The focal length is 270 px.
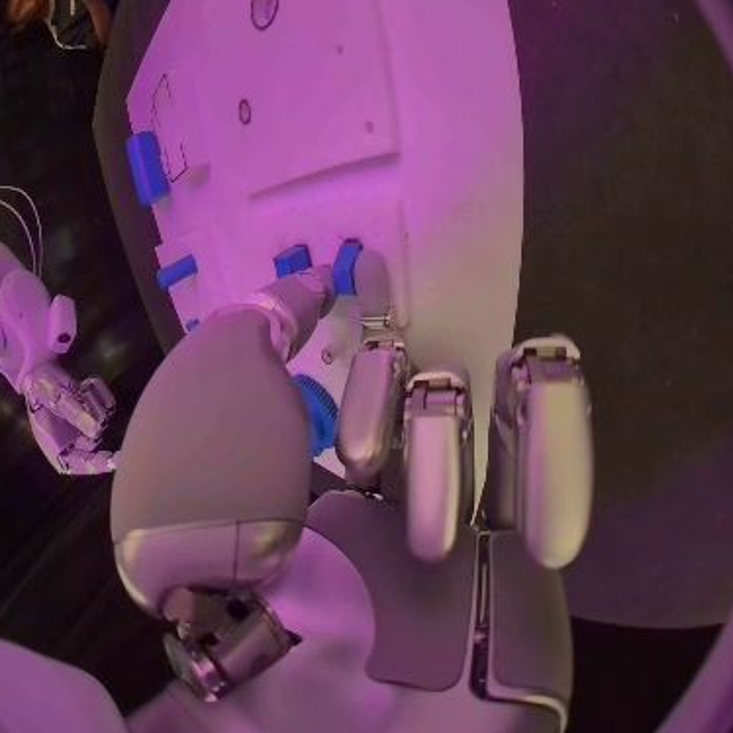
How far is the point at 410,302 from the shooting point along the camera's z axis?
133 millimetres

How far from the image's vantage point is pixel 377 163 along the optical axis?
10.6 centimetres

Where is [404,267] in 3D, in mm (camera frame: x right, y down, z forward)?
(18, -37, 122)

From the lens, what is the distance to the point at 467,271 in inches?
4.37

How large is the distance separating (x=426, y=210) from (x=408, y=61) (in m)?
0.05

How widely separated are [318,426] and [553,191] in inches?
7.68

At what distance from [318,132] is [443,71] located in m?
0.06

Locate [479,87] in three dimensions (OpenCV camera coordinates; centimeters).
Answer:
(4.4, -8.0, 7.2)

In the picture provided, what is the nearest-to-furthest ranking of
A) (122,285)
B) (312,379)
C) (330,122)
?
(330,122) → (312,379) → (122,285)

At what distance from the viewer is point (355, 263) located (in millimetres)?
120

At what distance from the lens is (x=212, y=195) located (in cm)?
17.2

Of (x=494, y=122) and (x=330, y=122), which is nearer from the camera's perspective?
(x=494, y=122)

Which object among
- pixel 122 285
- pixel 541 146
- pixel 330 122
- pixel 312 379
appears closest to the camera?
pixel 541 146

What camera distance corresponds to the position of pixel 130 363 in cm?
96.4

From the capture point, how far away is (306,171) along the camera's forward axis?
4.59 inches

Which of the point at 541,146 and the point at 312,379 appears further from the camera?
the point at 312,379

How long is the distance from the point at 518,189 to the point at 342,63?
8.3 cm

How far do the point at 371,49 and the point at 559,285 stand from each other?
0.11 meters

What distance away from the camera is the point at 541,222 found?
8.6 cm

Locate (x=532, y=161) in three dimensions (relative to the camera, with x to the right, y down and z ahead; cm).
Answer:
(6.3, -5.9, 7.7)

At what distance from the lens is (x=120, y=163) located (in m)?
0.25

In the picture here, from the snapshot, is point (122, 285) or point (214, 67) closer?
point (214, 67)

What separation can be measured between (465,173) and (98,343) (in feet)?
4.68
